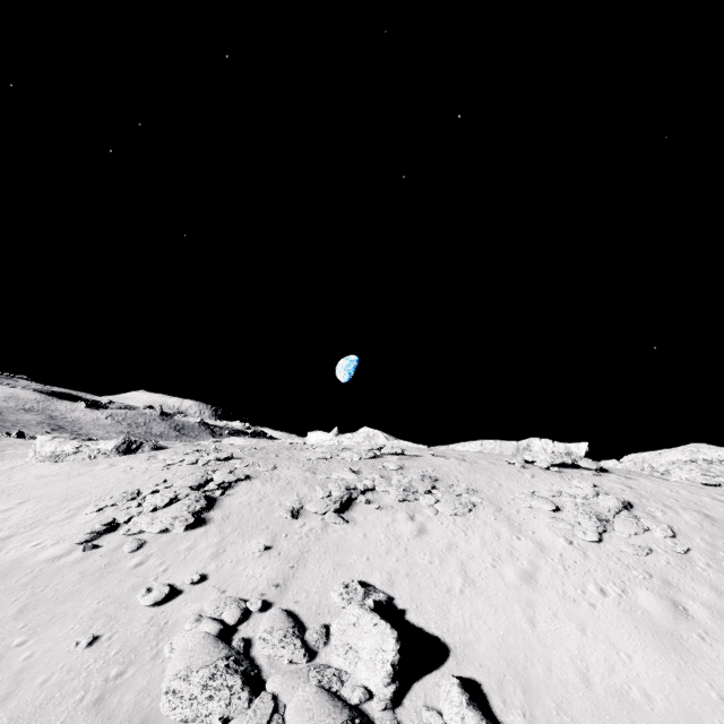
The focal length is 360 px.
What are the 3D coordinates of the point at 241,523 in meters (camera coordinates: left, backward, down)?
(5.56, -16.70, 7.44)

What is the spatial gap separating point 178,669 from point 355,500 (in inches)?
434

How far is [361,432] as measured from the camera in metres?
37.2

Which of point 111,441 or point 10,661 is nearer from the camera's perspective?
point 10,661

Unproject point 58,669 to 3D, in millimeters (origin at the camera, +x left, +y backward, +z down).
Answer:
(8063, -9609, 8153)

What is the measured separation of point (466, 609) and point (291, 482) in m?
12.4

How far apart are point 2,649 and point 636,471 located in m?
34.3

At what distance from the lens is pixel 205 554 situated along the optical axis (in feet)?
47.4

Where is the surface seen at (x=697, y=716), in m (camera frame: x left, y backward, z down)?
(-8.30, -8.96, 8.78)

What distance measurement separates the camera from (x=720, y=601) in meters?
12.4

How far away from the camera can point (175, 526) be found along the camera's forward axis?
16109 mm

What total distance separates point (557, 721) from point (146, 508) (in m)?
18.3

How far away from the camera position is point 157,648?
33.6ft

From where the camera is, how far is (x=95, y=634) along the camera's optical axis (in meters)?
10.7

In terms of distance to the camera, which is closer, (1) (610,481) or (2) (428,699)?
(2) (428,699)

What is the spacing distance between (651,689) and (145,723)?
12705 millimetres

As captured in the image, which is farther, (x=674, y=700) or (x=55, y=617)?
(x=55, y=617)

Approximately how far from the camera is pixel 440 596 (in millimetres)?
12625

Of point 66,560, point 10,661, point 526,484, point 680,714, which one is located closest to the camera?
point 680,714

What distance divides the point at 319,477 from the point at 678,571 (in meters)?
17.1

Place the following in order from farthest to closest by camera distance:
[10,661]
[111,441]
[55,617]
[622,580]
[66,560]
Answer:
[111,441] > [66,560] > [622,580] > [55,617] > [10,661]

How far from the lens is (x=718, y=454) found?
84.5ft

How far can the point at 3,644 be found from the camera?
34.0ft
